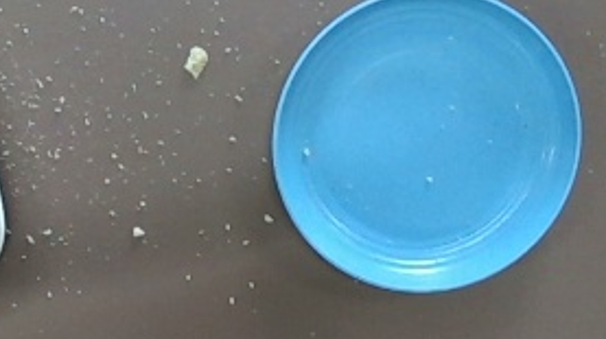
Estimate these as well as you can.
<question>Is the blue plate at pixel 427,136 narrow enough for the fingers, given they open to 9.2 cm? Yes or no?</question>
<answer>no</answer>
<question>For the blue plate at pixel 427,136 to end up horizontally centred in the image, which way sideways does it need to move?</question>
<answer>left</answer>
